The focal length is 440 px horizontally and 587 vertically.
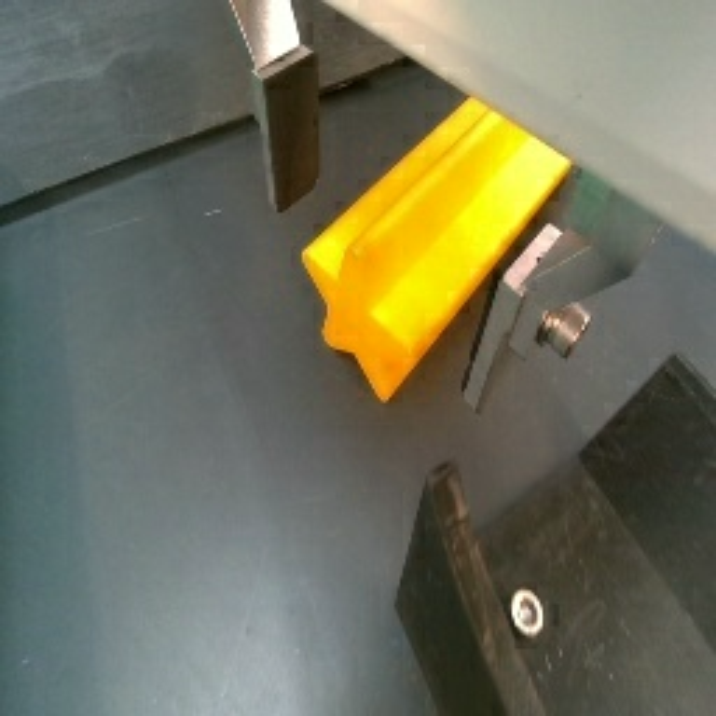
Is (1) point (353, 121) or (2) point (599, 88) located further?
(1) point (353, 121)

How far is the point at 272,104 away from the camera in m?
0.15

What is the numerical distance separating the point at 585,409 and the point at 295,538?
11.9cm

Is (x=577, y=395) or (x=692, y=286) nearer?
(x=577, y=395)

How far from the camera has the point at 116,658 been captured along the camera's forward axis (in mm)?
135

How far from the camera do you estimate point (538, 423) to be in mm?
170

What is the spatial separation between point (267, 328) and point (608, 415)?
0.14m

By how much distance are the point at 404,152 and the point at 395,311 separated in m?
0.12

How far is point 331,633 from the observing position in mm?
138

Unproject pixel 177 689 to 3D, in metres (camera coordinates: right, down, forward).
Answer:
(-0.052, 0.074, 0.131)

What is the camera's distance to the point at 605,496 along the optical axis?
5.88 inches

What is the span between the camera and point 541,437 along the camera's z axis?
168 millimetres

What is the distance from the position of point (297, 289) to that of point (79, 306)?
0.325 feet

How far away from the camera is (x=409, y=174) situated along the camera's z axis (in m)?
0.18

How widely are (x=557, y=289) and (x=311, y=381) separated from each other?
0.10 meters

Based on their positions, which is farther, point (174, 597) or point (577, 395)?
point (577, 395)

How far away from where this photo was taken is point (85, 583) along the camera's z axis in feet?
0.47

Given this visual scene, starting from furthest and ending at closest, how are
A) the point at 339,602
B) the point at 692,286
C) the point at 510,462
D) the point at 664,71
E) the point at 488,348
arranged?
the point at 692,286 > the point at 510,462 > the point at 339,602 > the point at 488,348 > the point at 664,71

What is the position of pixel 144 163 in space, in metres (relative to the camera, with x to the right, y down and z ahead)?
(-0.112, -0.081, 0.238)

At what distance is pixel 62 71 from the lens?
216mm

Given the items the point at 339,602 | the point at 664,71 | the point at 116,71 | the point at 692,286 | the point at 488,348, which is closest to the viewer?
the point at 664,71

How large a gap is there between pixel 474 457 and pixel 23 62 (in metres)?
0.25

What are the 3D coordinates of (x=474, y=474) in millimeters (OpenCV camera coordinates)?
(46, 31, 161)
